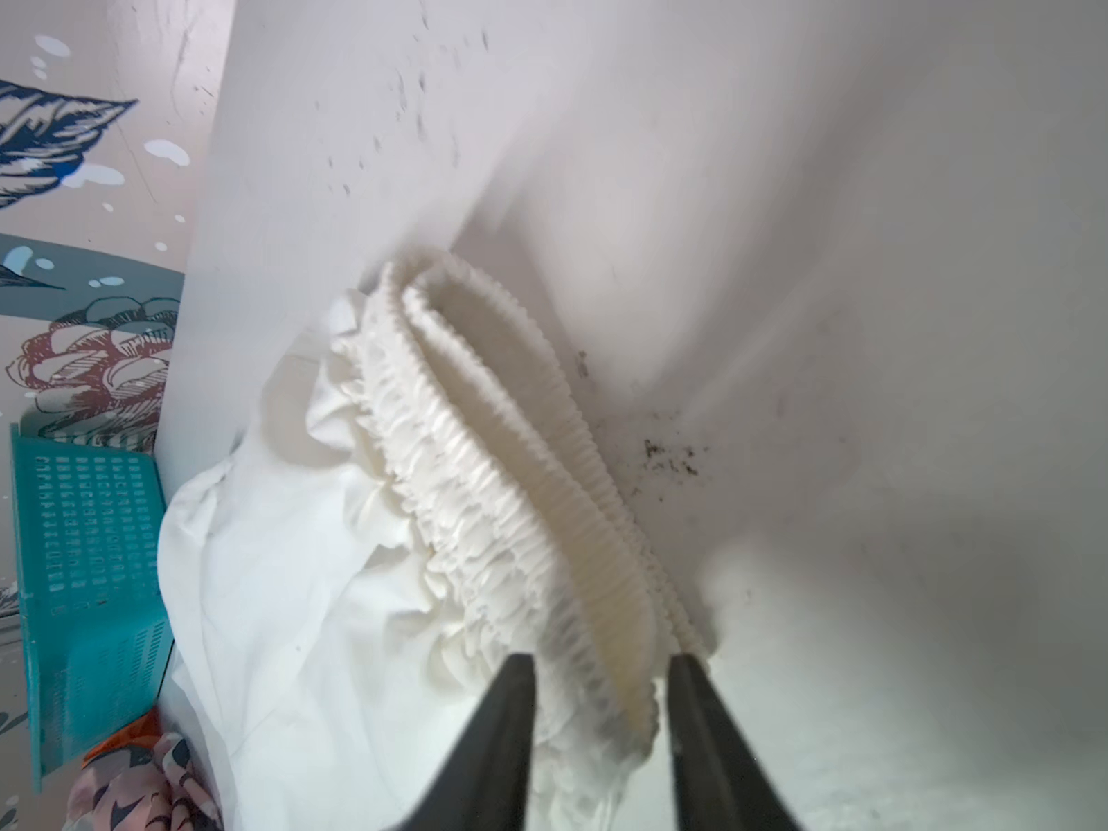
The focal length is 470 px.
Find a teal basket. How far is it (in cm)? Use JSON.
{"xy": [89, 506], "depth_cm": 47.0}
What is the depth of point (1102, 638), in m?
0.08
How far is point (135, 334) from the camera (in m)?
0.48
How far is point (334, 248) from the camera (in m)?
0.24
